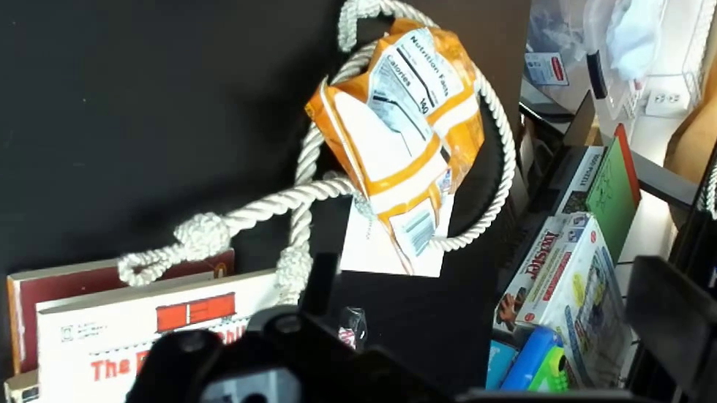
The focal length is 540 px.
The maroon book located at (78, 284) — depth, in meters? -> 0.253 metres
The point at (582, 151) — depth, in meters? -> 1.087 metres
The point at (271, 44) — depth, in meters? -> 0.329 metres
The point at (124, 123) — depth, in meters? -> 0.275 metres
